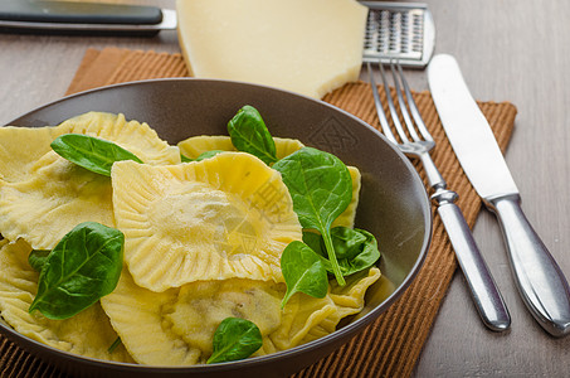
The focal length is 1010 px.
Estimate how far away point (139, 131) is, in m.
0.530
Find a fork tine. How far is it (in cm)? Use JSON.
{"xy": [380, 107], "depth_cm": 66.1}
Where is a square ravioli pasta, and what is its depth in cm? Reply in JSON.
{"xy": [204, 221], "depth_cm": 45.5}
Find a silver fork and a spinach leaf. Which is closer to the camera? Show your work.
Silver fork: pixel (441, 197), depth ≈ 58.0 cm
Spinach leaf: pixel (317, 193), depth ≈ 49.7 cm
Compare the depths: 49.7 < 58.0
Closer to the camera: spinach leaf
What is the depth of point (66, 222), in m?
0.457
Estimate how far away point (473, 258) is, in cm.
53.9
